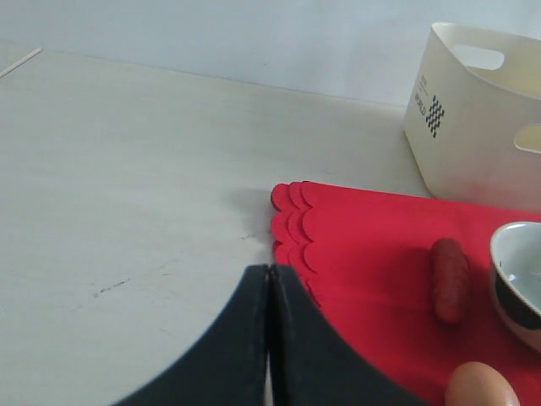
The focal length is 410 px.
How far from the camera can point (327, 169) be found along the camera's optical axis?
1.602 feet

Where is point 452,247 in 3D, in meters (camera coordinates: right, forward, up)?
(0.156, 0.356, -0.054)

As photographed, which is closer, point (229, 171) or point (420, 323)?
point (420, 323)

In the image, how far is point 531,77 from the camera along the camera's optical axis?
56.4 centimetres

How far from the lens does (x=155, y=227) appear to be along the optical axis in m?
0.371

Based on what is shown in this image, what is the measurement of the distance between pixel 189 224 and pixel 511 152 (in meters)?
0.311

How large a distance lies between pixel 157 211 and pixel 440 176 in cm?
29.7

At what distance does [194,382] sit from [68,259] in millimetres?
304

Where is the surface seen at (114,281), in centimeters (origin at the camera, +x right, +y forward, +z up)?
(-11.7, 31.8, -7.4)

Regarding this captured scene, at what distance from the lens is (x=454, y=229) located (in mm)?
408

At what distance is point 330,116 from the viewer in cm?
60.4

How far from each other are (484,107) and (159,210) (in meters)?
0.317

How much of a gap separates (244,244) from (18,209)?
7.85 inches

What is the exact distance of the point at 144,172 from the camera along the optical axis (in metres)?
0.435

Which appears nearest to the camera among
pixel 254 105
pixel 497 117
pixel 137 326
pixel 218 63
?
pixel 137 326

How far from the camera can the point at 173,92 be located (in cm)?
59.7

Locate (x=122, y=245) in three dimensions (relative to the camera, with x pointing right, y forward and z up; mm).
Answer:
(-122, 348, -51)

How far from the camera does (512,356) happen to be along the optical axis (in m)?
0.299

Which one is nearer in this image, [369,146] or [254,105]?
[369,146]

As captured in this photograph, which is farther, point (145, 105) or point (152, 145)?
point (145, 105)

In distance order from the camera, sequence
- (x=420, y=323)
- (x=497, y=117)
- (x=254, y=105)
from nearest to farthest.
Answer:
(x=420, y=323) < (x=497, y=117) < (x=254, y=105)

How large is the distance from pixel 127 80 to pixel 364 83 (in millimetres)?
358

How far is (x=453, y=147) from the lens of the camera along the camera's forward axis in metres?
0.429
